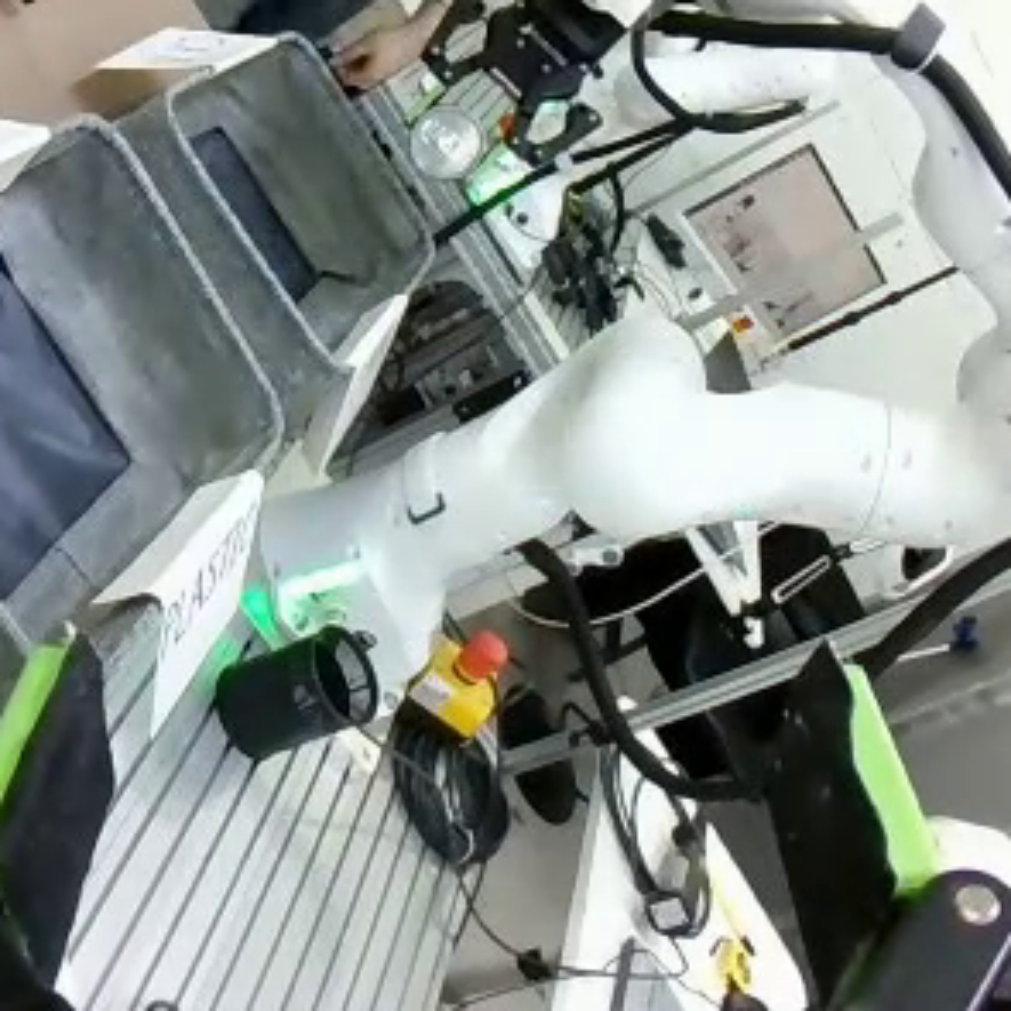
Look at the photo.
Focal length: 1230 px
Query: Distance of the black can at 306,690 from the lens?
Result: It's roughly 93.0 cm from the lens.
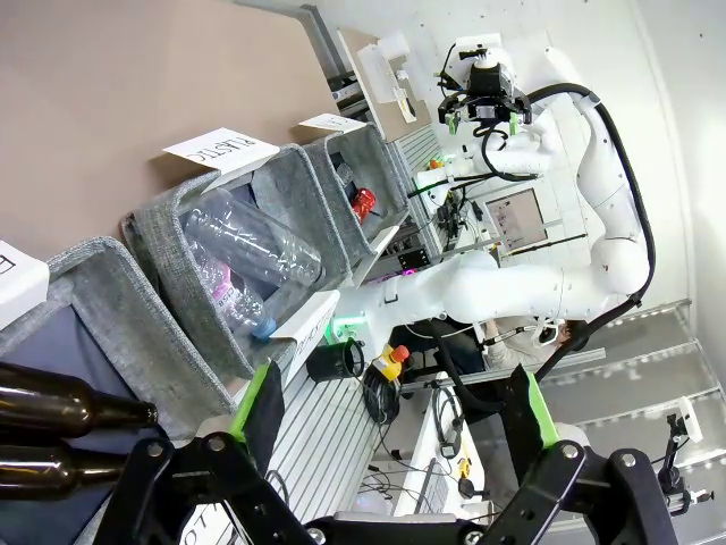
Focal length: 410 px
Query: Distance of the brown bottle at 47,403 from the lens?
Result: It's roughly 24.4 cm from the lens.
